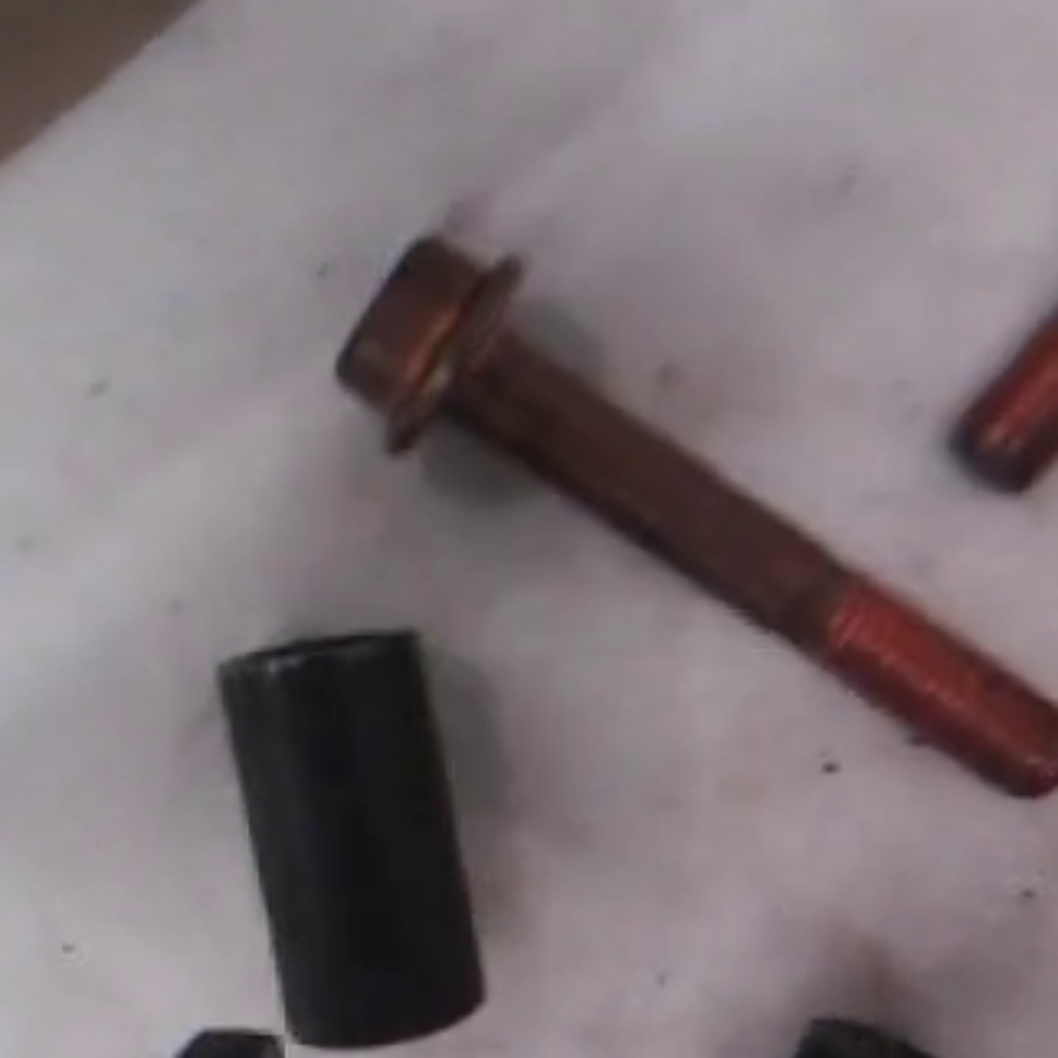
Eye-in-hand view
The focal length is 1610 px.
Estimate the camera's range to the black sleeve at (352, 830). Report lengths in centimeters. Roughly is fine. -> 14
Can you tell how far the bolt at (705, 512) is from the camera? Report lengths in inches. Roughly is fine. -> 6
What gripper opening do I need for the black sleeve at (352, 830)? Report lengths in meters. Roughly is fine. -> 0.02
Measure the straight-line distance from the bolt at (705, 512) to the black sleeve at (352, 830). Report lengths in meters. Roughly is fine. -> 0.04
